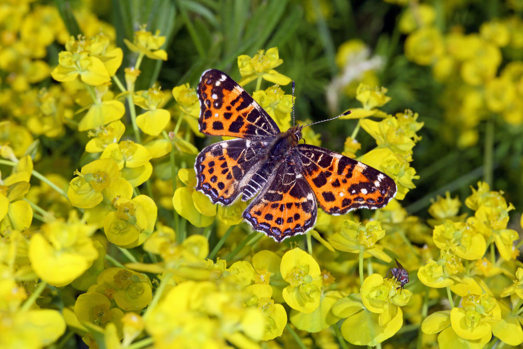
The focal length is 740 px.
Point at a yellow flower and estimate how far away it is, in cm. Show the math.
Location: (62, 251)
Endpoints: (35, 272), (92, 226)
Size in the image = sqrt((92 - 35)^2 + (272 - 226)^2) = 73 px
Actual size: about 1.0 cm
Distance from the camera = focal length * actual size / size in the image = 740 * 1.0 / 73 = 10.1 cm
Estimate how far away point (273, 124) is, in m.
0.14
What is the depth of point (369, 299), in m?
0.12
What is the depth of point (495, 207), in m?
0.14
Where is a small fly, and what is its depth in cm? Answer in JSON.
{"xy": [399, 274], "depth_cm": 12.8}
